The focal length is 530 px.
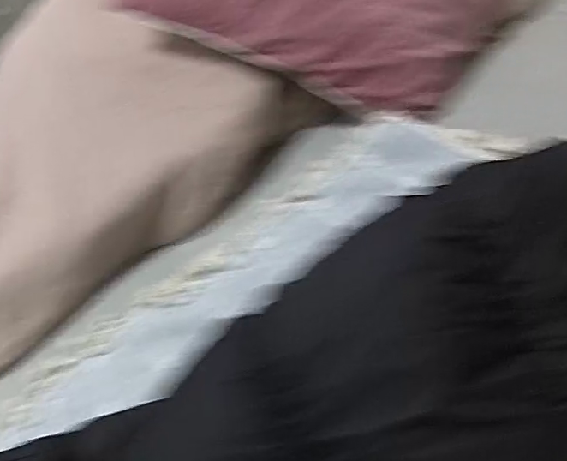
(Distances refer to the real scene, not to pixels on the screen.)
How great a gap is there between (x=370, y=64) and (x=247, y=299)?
0.941 feet

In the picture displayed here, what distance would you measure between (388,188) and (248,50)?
0.235 m

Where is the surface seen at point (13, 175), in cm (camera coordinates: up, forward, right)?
(8.5, 60.8, -33.7)

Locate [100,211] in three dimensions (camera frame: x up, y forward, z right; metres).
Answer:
(0.027, 0.558, -0.199)

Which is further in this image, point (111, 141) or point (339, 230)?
point (111, 141)

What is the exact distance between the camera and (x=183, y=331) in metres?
0.445

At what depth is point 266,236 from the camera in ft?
1.600

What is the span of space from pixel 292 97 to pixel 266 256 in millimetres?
229

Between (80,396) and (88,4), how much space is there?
1.738 ft

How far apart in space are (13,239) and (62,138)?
136mm

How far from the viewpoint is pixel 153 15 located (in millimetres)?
573

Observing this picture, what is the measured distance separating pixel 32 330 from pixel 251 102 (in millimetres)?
368

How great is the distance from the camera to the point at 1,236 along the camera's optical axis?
58.1cm

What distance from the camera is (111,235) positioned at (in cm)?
56.7

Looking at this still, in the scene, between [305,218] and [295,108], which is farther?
[295,108]

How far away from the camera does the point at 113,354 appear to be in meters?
0.472

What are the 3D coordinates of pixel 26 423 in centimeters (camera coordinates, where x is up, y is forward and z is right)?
(-18.8, 46.4, -26.3)

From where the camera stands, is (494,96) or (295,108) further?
(295,108)

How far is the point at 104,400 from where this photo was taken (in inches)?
16.91

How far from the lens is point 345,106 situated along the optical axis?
1.854 ft

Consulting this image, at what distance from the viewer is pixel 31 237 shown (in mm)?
566
